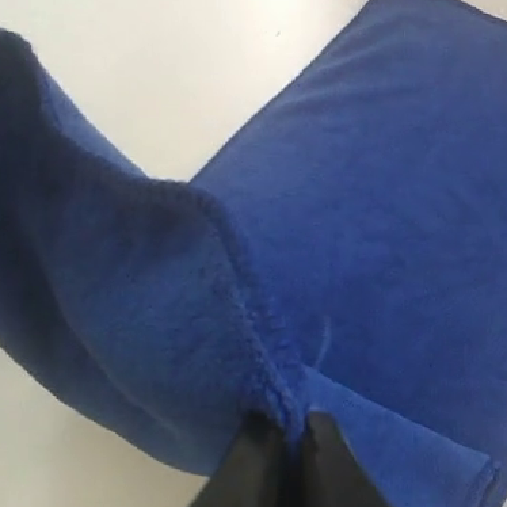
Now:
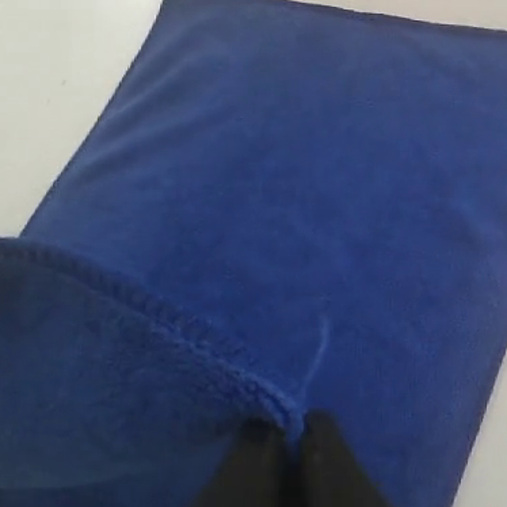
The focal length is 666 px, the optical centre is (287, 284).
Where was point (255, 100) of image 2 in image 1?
[442, 86]
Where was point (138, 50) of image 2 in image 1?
[347, 24]
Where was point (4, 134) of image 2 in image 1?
[220, 63]
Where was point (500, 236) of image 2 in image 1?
out of view
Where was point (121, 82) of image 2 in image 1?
[328, 45]
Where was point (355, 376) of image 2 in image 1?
[489, 316]
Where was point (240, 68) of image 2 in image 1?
[434, 58]
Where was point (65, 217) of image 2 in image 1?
[262, 140]
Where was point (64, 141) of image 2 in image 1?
[270, 81]
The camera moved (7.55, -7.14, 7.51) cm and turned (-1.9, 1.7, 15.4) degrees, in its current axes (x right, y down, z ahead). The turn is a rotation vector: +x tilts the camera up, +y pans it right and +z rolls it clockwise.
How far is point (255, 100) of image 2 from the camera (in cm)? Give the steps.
Same point in image 1: (442, 86)
Lens distortion: small
With the camera's turn undone = (442, 86) rotated by (1.9, -1.7, -15.4) degrees = (362, 31)
Parallax in x = 362 − 255 = 107 px
Pixels from centre = 362 − 287 = 75 px
Depth = (focal length × move right − pixels from centre × move ahead) ÷ parallax = (666 × 7.55 − 75 × 7.51) ÷ 107 = (5028.3 − 563.25) ÷ 107 = 4465.05 ÷ 107 = 41.7 cm
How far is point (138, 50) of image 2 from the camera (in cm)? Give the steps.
Same point in image 1: (347, 24)
Lens distortion: small
With the camera's turn undone = (347, 24) rotated by (1.9, -1.7, -15.4) degrees = (253, -5)
Parallax in x = 253 − 138 = 115 px
Pixels from centre = 253 − 287 = -34 px
Depth = (focal length × move right − pixels from centre × move ahead) ÷ parallax = (666 × 7.55 − (-34) × 7.51) ÷ 115 = (5028.3 − (-255.34)) ÷ 115 = 5283.64 ÷ 115 = 45.9 cm
